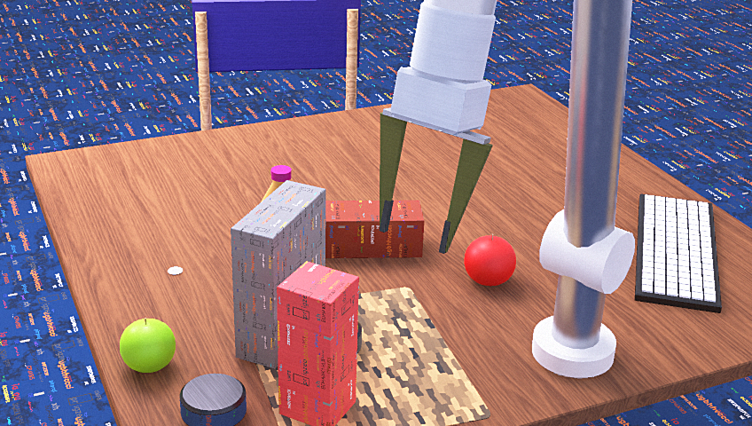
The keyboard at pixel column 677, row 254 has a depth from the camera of 1.76 meters.
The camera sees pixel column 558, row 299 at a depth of 1.47 meters.
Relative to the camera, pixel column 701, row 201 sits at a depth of 1.97 meters.
